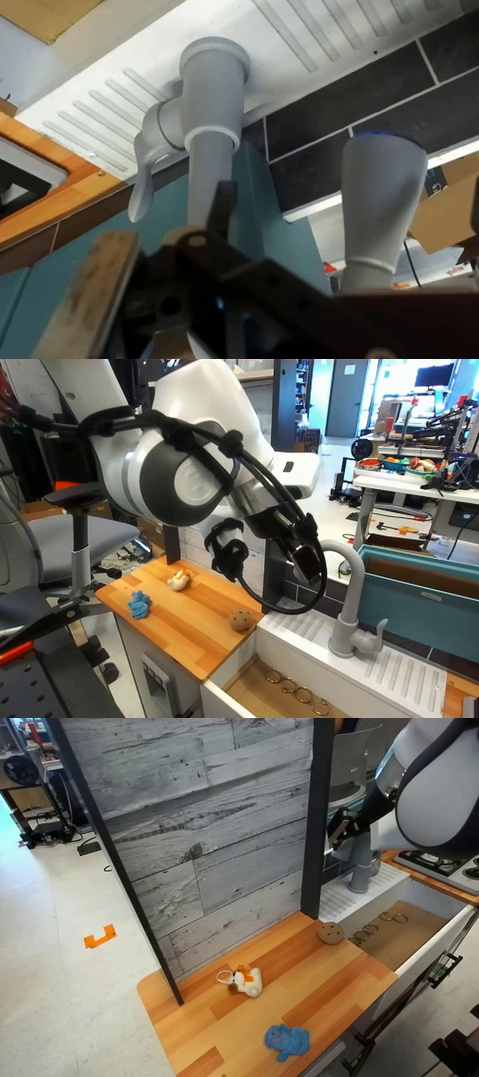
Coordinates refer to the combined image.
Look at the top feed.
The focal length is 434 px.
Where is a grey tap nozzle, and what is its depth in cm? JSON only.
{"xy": [382, 199], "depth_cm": 18.5}
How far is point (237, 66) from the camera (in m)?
0.31
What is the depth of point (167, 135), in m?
0.29
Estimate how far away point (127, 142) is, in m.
0.39
